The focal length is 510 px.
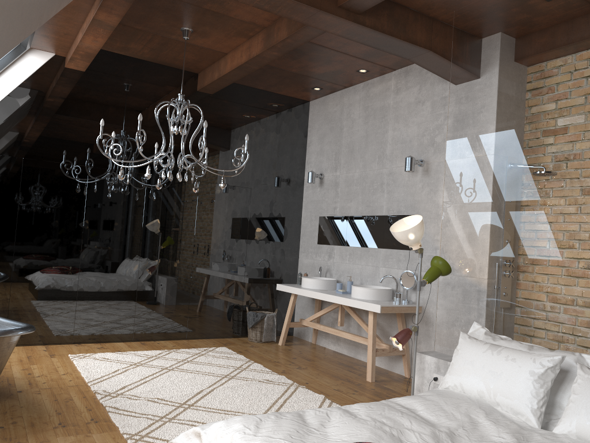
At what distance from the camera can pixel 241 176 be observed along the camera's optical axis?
681 centimetres

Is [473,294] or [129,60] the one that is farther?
[129,60]

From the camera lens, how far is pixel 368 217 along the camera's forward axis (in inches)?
238

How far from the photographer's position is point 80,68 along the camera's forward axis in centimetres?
567

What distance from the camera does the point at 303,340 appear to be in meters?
6.93

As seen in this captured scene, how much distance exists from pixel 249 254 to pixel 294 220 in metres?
0.84

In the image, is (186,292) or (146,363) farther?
(186,292)

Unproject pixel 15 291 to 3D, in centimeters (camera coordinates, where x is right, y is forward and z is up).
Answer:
(-296, 542, -74)

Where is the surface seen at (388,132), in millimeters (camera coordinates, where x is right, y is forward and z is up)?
(1073, 5890, 1026)

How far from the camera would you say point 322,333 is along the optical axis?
261 inches

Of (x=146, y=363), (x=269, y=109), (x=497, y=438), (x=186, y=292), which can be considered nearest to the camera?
(x=497, y=438)

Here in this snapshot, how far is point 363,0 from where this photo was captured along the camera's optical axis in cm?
383

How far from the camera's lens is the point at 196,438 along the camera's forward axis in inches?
102

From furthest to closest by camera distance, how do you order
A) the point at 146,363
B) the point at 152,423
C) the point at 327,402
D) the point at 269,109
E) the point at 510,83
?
the point at 269,109
the point at 146,363
the point at 327,402
the point at 510,83
the point at 152,423

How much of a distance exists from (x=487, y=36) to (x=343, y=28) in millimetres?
1142

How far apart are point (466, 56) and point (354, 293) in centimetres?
257

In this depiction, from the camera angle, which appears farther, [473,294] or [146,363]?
[146,363]

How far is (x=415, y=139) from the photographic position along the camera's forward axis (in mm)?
5509

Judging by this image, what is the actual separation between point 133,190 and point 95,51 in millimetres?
1642

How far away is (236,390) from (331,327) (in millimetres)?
1977

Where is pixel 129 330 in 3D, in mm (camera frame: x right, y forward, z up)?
(-1958, 6039, -1284)

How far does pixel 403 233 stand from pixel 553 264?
1.02 metres

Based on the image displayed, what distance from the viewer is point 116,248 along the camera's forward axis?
19.5 ft
